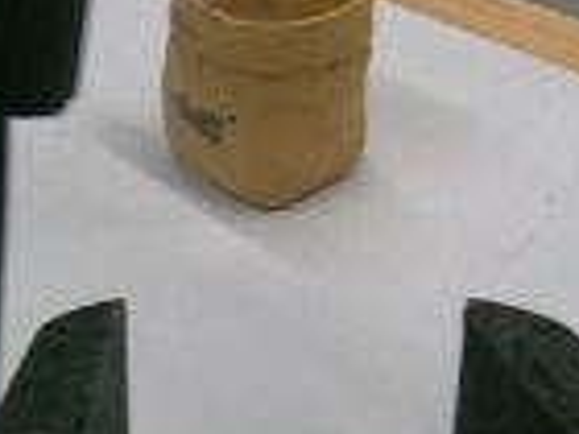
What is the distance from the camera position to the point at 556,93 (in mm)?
430

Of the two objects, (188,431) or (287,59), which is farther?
(287,59)

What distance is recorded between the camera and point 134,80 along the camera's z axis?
1.448ft

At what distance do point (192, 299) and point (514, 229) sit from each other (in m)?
0.125

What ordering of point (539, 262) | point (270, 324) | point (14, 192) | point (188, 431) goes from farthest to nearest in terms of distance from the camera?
point (14, 192) → point (539, 262) → point (270, 324) → point (188, 431)

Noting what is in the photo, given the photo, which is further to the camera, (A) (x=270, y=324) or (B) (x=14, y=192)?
(B) (x=14, y=192)

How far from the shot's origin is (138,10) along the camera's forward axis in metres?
0.507

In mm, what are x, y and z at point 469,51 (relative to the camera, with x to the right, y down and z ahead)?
(87, -80, 463)

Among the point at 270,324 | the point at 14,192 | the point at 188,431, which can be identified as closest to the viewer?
the point at 188,431

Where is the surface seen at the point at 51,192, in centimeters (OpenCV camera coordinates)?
(-9.7, -1.0, 36.3)

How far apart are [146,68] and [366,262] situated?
7.15 inches

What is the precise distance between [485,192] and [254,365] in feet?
0.432

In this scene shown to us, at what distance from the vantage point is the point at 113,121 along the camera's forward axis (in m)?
0.409

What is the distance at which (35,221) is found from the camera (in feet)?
1.137

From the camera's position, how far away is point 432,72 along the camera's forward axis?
0.447 m

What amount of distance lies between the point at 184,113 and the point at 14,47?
24.1 cm

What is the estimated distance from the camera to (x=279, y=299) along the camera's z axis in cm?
31.1

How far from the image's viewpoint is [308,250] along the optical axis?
0.334m

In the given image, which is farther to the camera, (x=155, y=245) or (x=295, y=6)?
(x=295, y=6)

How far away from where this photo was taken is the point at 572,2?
62.35 inches

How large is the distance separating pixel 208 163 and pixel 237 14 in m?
0.062

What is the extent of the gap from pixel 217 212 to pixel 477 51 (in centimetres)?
18.2

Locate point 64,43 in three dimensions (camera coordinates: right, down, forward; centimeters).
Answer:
(-2.8, -2.2, 11.4)
